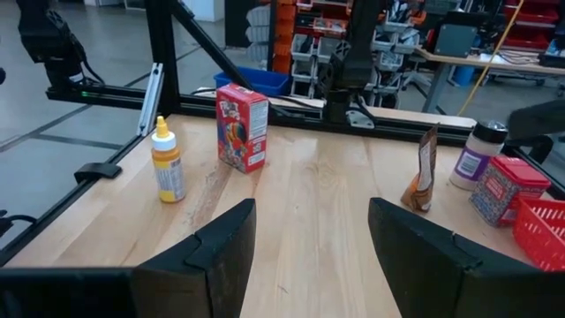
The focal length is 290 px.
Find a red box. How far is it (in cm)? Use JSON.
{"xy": [242, 105], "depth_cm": 40.9}
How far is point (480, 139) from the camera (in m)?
0.434
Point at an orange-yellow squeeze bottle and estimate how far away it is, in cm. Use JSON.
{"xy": [165, 153], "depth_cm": 35.0}
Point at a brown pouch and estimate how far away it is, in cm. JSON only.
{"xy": [417, 197], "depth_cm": 39.8}
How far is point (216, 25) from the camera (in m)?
4.388
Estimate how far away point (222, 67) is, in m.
0.574
